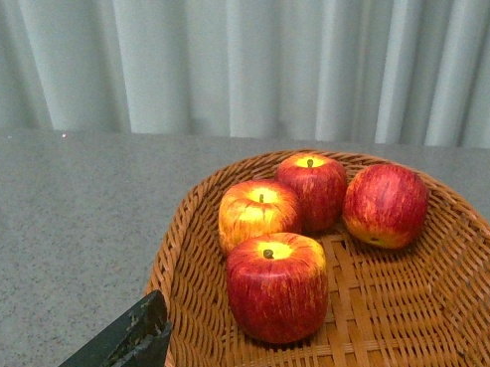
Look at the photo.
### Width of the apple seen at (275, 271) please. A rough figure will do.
Around 6cm, I'd say.

